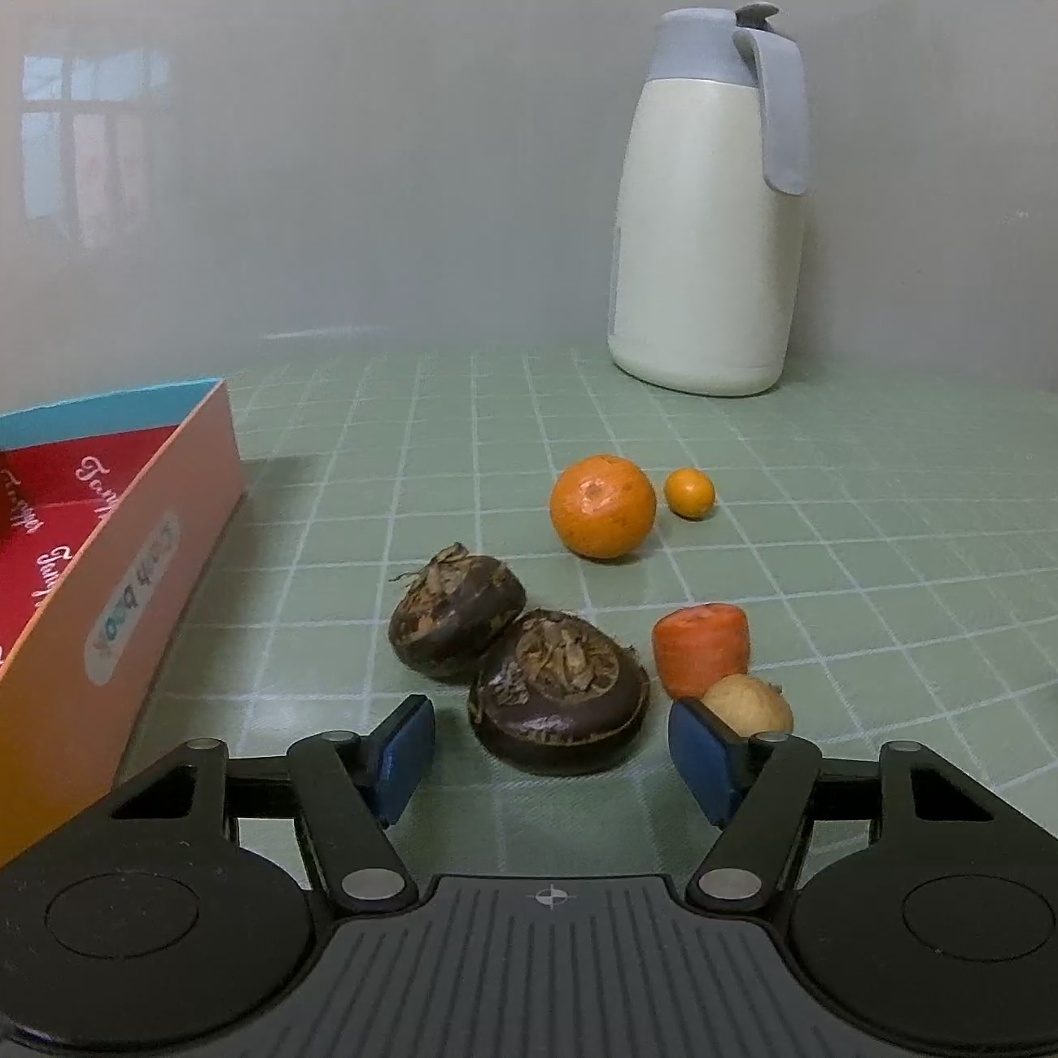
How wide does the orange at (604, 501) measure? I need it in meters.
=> 0.039 meters
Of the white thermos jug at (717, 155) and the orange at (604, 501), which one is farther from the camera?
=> The white thermos jug
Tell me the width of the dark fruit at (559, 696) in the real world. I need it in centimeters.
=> 4.4 centimeters
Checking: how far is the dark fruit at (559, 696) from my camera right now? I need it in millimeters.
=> 146 millimeters
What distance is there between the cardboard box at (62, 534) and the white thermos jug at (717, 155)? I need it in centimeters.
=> 41.2 centimeters
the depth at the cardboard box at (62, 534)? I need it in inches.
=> 9.0 inches
